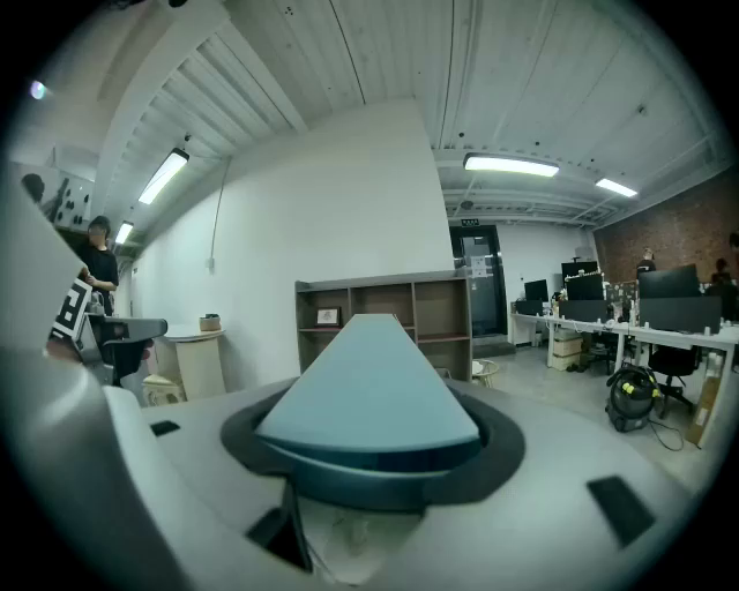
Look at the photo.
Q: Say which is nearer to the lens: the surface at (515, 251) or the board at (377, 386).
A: Between the surface at (515, 251) and the board at (377, 386), the one more in the foreground is the board at (377, 386).
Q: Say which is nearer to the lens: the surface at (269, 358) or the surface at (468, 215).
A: Between the surface at (269, 358) and the surface at (468, 215), the one more in the foreground is the surface at (269, 358).
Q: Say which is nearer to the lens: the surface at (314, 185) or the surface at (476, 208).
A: Between the surface at (314, 185) and the surface at (476, 208), the one more in the foreground is the surface at (314, 185).
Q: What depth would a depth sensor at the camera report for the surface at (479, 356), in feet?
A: The surface at (479, 356) appears at a camera distance of 9.5ft.
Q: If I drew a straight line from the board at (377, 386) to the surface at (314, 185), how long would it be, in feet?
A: The estimated distance from the surface at (314, 185) to the board at (377, 386) is 4.3ft.
